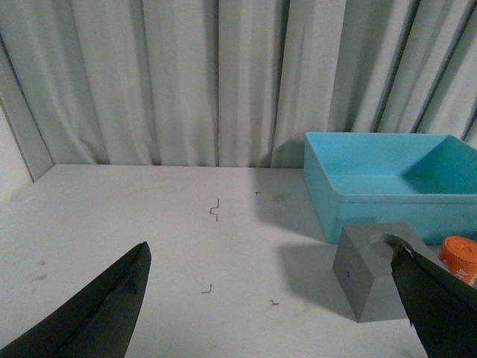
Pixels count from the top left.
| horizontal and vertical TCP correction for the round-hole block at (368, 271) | 13.5 cm to the right, 17.9 cm down |
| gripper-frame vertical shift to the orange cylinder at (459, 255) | 18.1 cm down |
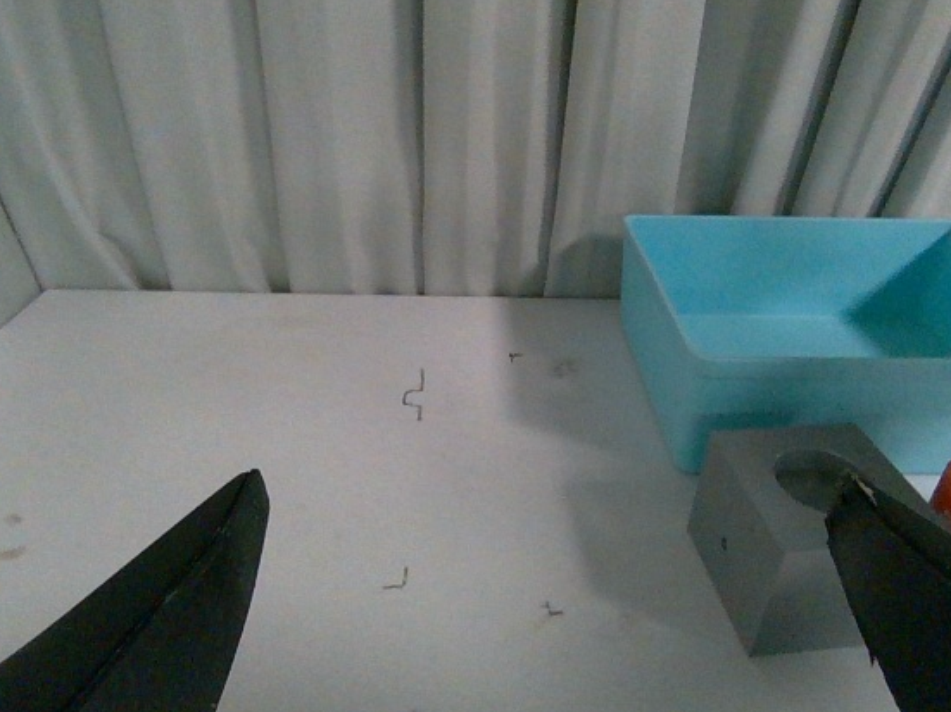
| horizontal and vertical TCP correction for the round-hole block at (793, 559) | 14.1 cm to the right, 18.0 cm down |
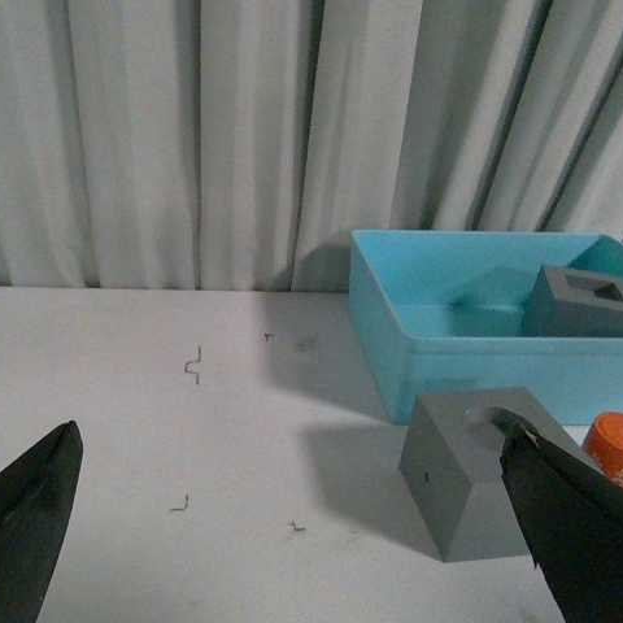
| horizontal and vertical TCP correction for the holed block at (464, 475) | 13.6 cm to the right, 17.8 cm down |
